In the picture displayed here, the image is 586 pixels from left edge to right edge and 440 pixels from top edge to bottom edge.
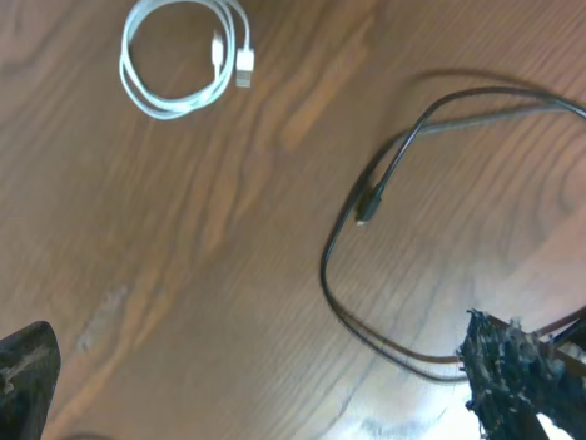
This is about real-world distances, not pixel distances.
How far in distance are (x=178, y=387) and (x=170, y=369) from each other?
1.8cm

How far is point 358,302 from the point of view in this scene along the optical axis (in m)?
0.325

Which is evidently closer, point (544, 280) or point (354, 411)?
point (544, 280)

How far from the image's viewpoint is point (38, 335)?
3.25 inches

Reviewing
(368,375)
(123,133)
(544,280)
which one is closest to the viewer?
(544,280)

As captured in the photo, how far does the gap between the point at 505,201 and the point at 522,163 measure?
0.028 m

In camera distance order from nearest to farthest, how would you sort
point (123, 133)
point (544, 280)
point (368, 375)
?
point (544, 280)
point (368, 375)
point (123, 133)

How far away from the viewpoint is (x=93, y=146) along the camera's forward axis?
1.192ft

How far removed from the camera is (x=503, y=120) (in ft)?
0.990

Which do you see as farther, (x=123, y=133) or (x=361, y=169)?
(x=123, y=133)

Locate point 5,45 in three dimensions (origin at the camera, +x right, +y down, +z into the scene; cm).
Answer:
(-28.9, -17.5, 37.7)

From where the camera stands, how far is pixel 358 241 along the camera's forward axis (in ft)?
1.061

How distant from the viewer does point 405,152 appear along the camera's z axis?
1.032ft

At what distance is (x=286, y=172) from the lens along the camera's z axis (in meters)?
0.331

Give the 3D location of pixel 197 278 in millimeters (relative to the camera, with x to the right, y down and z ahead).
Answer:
(-84, 51, 349)

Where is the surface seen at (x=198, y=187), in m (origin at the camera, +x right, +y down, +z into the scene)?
(-0.082, -0.028, 0.346)

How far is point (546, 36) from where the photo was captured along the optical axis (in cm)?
29.5

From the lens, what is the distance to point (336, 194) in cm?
32.5

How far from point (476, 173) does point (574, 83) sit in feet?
0.276

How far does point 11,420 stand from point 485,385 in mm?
100

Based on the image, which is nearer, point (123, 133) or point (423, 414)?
point (423, 414)

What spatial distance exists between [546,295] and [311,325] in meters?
0.169

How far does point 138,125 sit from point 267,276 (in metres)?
0.177
